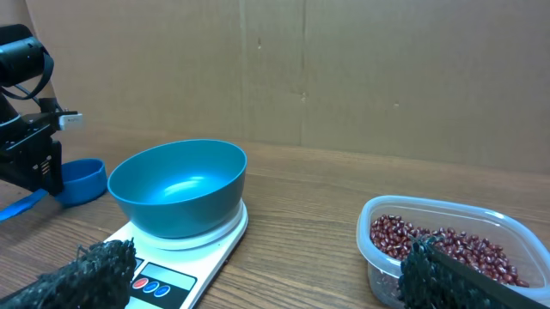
(1) I want to know how far the deep blue round bowl at pixel <176, 184> is from the camera. I need it in centimetres.
Solution: 42.0 centimetres
(2) I want to know how far the white square scale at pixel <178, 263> is from the camera. I need it in centimetres.
Solution: 31.1 centimetres
(3) From the wrist camera, does the white square scale show up left or right of the gripper?
Solution: Left
(4) side-to-side offset of the deep blue round bowl at pixel <176, 184> from fingertips
I need it in centimetres.
Solution: Left by 14.7 centimetres
